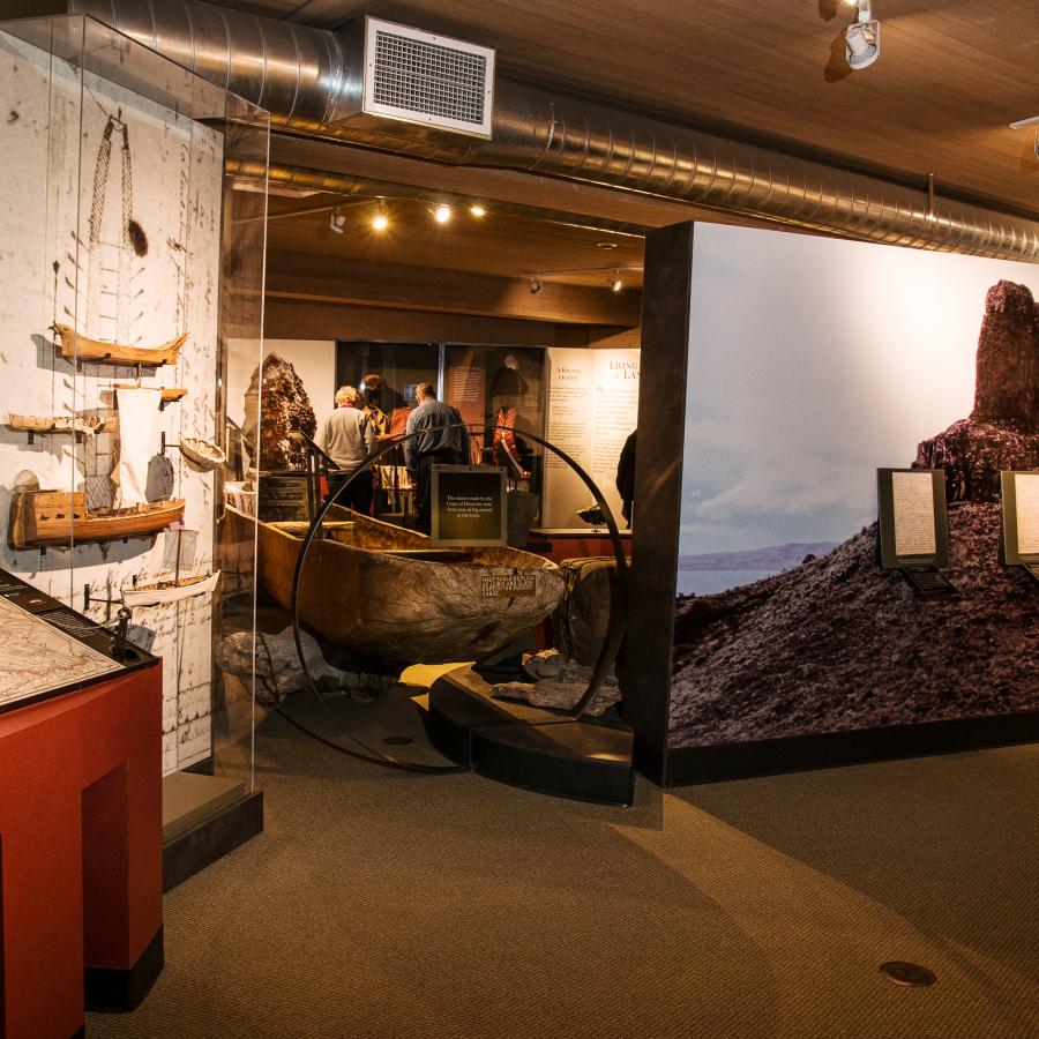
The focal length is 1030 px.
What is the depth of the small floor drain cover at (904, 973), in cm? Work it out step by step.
Endpoints: (878, 969), (937, 979)
True size ~ 15.4 cm
Size in the image = sqrt((937 - 878)**2 + (979 - 969)**2) = 60 px
Distance from the camera = focal length * true size / size in the image = 1030 * 15.4 / 60 = 264.4 cm
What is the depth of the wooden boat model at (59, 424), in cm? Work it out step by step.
Endpoints: (4, 423), (116, 427)
True size ~ 30.2 cm
Size in the image = sqrt((116 - 4)**2 + (427 - 423)**2) = 112 px
Distance from the camera = focal length * true size / size in the image = 1030 * 30.2 / 112 = 277.7 cm
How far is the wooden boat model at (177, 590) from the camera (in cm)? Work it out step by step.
Endpoints: (121, 598), (217, 583)
True size ~ 28.3 cm
Size in the image = sqrt((217 - 121)**2 + (598 - 583)**2) = 97 px
Distance from the camera = focal length * true size / size in the image = 1030 * 28.3 / 97 = 300.5 cm
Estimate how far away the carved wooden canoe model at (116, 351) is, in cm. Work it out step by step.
Endpoints: (54, 342), (181, 352)
True size ~ 34.3 cm
Size in the image = sqrt((181 - 54)**2 + (352 - 342)**2) = 127 px
Distance from the camera = focal length * true size / size in the image = 1030 * 34.3 / 127 = 278.2 cm
